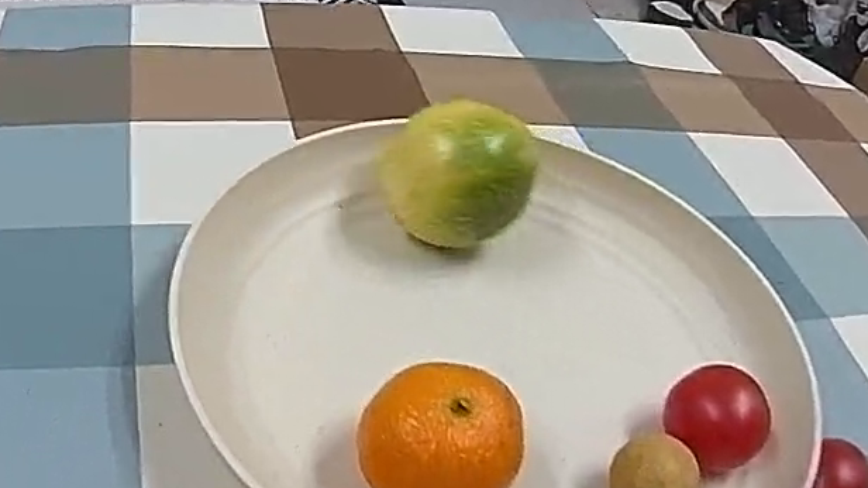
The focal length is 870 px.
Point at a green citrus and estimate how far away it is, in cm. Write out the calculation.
Pixel: (460, 172)
Endpoints: (400, 228), (517, 118)
Size in the image = √((517 - 400)² + (228 - 118)²) = 161 px
Real size ≈ 5.9 cm
Depth = focal length · real size / size in the image = 870 · 5.9 / 161 = 31.9 cm
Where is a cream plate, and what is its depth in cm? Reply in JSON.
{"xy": [295, 353], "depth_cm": 28.5}
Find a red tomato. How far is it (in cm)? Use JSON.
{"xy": [717, 416], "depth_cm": 25.2}
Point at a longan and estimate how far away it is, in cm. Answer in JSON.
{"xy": [654, 480], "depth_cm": 23.5}
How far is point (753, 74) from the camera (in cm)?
52.2
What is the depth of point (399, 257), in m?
0.325
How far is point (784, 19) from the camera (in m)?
1.751
